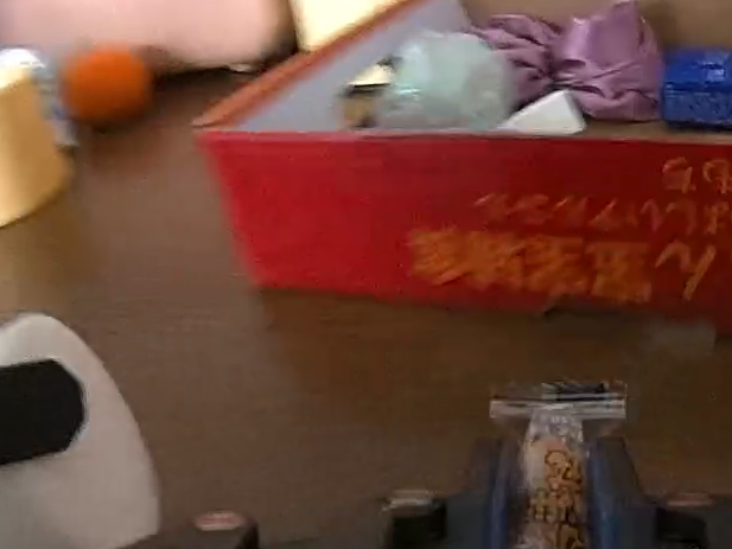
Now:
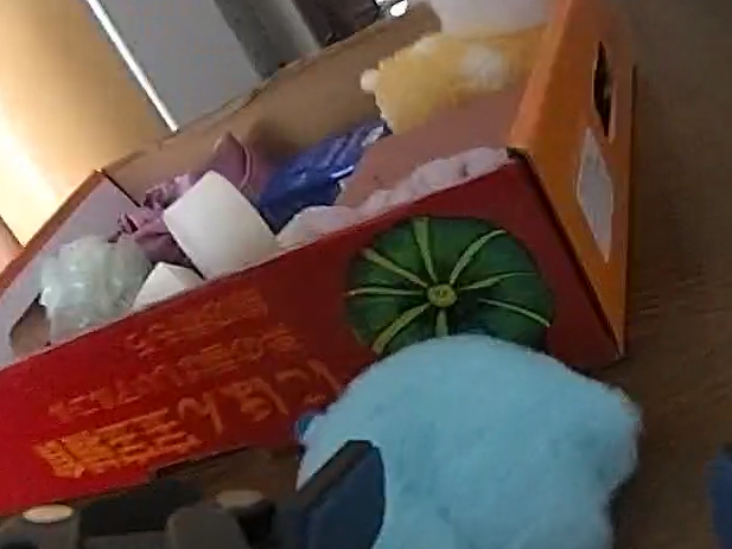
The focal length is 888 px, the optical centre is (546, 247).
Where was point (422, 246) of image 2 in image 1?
out of view
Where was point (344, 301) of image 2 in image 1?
out of view
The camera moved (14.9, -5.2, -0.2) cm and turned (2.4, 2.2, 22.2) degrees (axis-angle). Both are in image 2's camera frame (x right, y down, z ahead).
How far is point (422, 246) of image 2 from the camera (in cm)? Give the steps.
In image 1: out of view, so can't triangulate
Estimated depth ~ 22.9 cm
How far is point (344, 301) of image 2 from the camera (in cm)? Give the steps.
In image 1: out of view, so can't triangulate
Estimated depth ~ 24.2 cm
